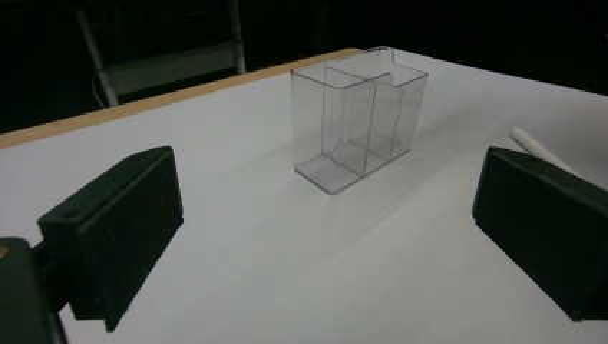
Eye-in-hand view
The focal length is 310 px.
Operator: Does the gap between the lens and pixel (301, 267) exceed 470 millimetres? Answer yes or no.
Robot: no
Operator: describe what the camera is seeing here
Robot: Two dark gripper fingers frame a white-covered table with a transparent compartmented holder standing on it and a thin white rod at the right, against a dark background.
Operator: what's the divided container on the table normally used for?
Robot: It's normally used for holding and sorting small items such as pens or other stationery.
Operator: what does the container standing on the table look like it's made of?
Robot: It looks like it's made of clear, rigid plastic.
Operator: Which one is farther, camera-wise: the stick at pixel (535, 146) or the box at pixel (356, 119)?
Robot: the stick
